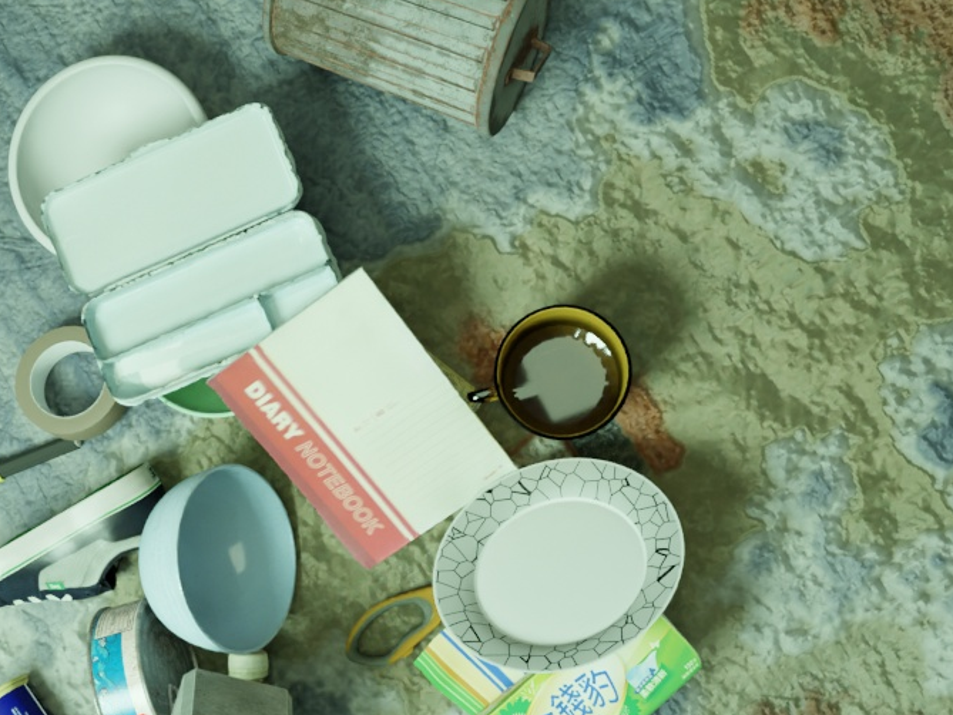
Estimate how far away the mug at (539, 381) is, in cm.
101.4
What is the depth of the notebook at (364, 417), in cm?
102.2
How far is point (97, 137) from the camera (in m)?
1.062
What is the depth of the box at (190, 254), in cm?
102.3
